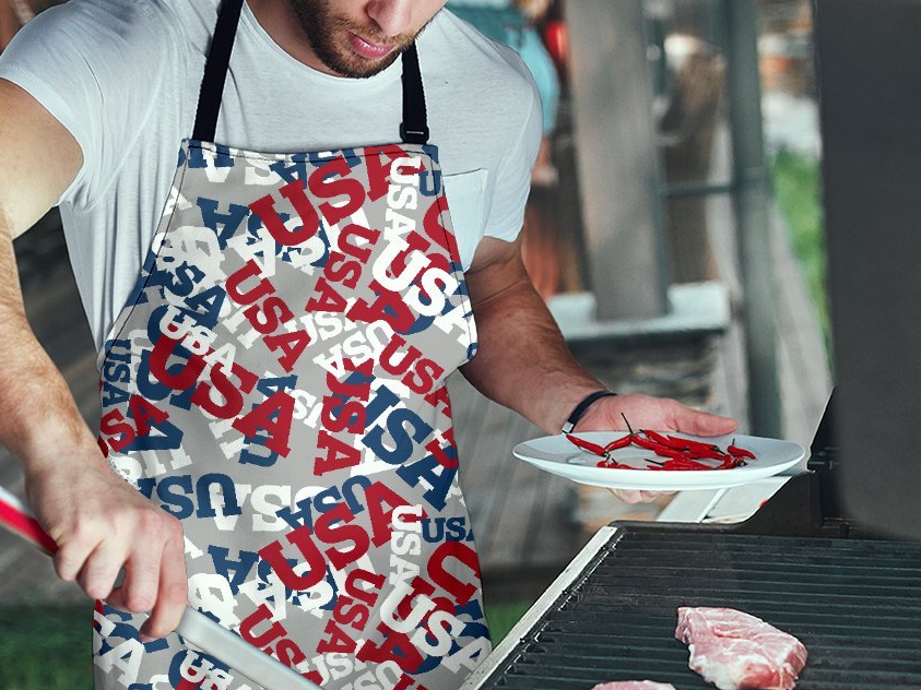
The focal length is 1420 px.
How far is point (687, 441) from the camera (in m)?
1.83
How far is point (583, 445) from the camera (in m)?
1.84
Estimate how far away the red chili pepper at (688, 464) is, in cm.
176.9
